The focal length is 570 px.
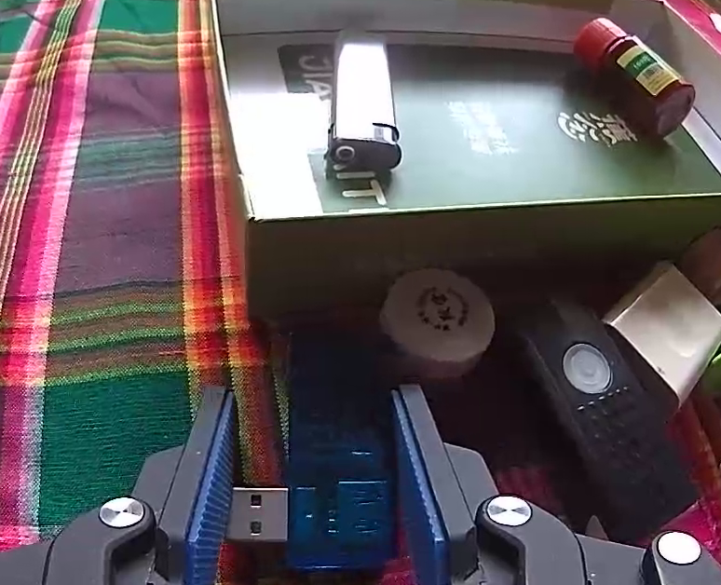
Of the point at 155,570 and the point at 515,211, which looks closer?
the point at 155,570

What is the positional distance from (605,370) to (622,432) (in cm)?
1.6

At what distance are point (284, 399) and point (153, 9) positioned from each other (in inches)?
7.92

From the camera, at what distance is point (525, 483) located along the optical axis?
0.131m

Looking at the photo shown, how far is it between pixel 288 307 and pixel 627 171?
15.2 centimetres

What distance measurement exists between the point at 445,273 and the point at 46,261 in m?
0.111

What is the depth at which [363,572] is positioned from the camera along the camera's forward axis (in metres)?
0.114

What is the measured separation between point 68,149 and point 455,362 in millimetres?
145

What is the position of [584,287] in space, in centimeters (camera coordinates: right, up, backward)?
(6.3, 0.1, -15.4)

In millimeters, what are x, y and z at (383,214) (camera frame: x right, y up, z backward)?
(5, 17, -123)

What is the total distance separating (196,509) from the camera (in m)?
0.082

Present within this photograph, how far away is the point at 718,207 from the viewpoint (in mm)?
160

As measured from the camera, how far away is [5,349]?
12.9 centimetres

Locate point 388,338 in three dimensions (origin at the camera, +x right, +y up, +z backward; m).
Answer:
(0.006, -0.010, -0.130)

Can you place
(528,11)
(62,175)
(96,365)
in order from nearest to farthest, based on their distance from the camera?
(96,365), (62,175), (528,11)

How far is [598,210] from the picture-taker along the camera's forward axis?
14.2cm

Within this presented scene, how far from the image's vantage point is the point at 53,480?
0.113 meters

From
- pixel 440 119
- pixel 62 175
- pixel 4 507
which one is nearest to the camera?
pixel 4 507

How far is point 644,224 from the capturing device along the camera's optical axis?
0.153m

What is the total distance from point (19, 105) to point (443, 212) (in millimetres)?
170

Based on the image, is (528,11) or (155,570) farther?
(528,11)

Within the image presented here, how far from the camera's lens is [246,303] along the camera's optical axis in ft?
0.487

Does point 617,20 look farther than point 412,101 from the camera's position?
Yes
